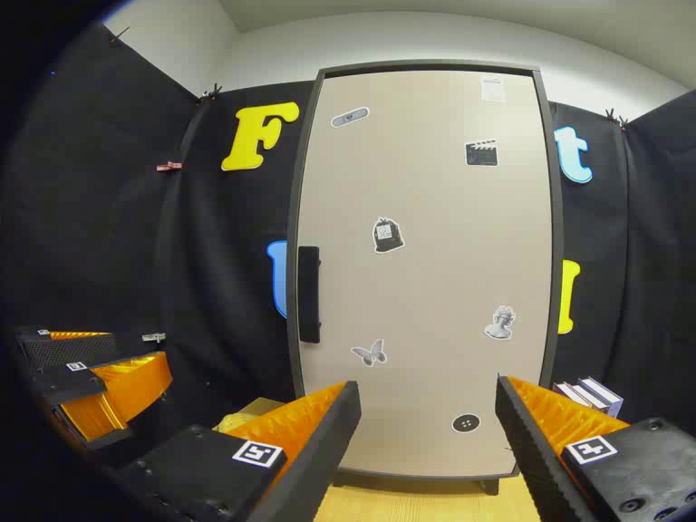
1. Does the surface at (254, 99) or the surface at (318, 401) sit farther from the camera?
The surface at (254, 99).
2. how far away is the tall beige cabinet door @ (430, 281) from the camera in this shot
33.8 cm.
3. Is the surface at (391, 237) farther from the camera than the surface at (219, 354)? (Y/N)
N.
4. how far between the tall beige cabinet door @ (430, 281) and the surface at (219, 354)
94.6 cm.
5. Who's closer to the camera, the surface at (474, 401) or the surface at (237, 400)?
The surface at (474, 401).
